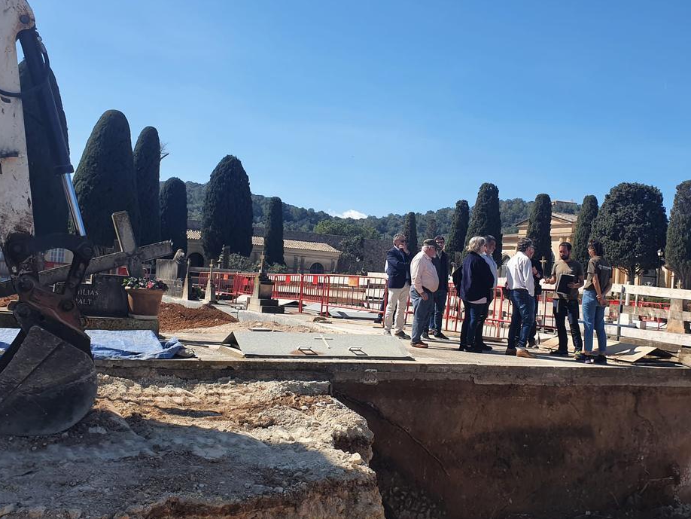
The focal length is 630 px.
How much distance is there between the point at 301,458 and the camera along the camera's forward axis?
3914 millimetres

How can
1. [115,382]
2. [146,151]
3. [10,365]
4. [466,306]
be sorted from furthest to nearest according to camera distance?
1. [146,151]
2. [466,306]
3. [115,382]
4. [10,365]

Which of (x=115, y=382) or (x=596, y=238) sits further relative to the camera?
(x=596, y=238)

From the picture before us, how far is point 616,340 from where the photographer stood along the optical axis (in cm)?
972

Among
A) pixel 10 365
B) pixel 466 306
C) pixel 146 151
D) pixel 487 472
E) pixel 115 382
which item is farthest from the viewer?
pixel 146 151

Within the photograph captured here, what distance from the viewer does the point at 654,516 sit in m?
7.22

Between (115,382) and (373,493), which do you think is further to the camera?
(115,382)

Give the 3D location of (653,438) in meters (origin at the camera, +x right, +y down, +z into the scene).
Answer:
(3.73, 2.16, 7.41)

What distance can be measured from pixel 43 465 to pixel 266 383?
2.32 meters

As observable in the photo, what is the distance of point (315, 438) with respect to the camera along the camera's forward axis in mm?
4362

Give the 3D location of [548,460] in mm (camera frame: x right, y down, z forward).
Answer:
(2257, 2236, 6876)

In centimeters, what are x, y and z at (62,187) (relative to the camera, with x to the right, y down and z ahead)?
(-219, -56, 507)

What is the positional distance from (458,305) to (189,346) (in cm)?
531

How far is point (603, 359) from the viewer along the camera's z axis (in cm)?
754

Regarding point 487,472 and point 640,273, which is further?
point 640,273

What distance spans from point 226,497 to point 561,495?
495 cm

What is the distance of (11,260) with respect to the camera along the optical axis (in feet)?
13.8

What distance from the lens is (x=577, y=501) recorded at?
22.9 feet

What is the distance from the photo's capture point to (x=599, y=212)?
39.1 meters

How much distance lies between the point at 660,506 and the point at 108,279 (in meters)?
7.42

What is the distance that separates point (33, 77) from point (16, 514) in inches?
126

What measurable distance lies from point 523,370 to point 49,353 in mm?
4720

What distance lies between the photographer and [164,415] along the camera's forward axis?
4.59 meters
